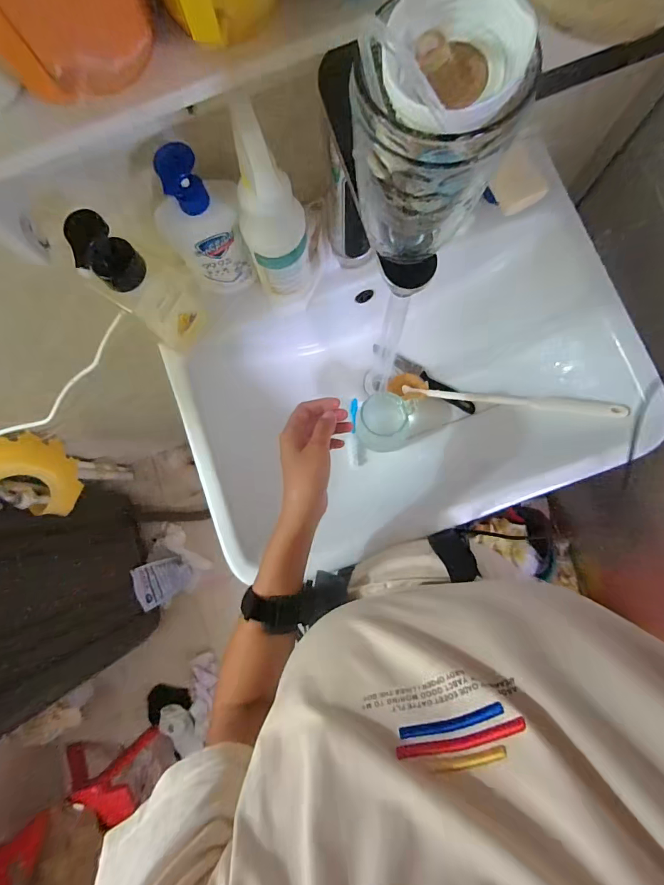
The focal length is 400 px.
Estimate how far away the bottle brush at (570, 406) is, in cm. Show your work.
Edge pixels: (389, 382), (627, 417)
True size parallel to the image plane: about 36.0 cm
Size in pixels = sqrt((627 - 389)^2 + (417 - 382)^2) = 241 px
Distance from the camera = focal length * true size / size in pixels = 400 * 36.0 / 241 = 59.8 cm
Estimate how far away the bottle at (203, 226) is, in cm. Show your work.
Edge pixels: (180, 141), (214, 289)
True size parallel to the image plane: about 16.8 cm
Size in pixels = sqrt((214 - 180)^2 + (289 - 141)^2) = 152 px
Distance from the camera = focal length * true size / size in pixels = 400 * 16.8 / 152 = 44.2 cm
